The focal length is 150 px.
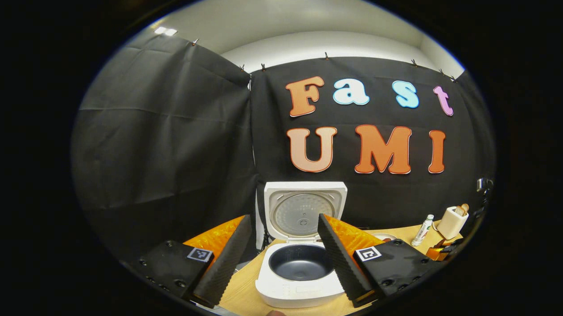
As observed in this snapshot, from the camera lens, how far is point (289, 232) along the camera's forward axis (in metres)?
0.40

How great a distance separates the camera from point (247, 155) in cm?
102.7

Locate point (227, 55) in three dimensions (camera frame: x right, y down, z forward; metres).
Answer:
(-0.676, -1.427, 1.222)

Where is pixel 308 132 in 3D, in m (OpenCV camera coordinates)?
(0.170, -0.186, 0.883)

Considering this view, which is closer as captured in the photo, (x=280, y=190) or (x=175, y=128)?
(x=280, y=190)

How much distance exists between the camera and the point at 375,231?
0.61 meters

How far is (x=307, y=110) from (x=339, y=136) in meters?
0.29

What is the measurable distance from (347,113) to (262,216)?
108.7 centimetres

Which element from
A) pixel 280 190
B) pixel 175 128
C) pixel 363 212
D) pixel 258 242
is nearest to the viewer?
pixel 280 190

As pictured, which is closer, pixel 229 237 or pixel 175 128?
pixel 229 237

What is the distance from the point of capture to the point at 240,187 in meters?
0.93

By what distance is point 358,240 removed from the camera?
8.2cm

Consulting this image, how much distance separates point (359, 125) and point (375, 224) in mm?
726

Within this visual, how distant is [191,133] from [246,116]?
53.6 cm

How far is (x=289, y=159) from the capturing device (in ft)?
3.17

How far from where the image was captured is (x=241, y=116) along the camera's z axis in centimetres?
99.1

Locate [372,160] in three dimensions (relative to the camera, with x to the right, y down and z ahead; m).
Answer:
(0.522, 0.013, 0.701)

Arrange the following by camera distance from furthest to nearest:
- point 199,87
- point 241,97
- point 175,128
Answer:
1. point 241,97
2. point 199,87
3. point 175,128

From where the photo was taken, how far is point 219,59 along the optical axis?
71.4 cm

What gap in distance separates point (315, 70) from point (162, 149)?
43.82 inches

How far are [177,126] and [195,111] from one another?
6.11 inches

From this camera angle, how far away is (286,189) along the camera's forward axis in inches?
14.02

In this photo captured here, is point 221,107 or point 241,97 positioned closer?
point 221,107
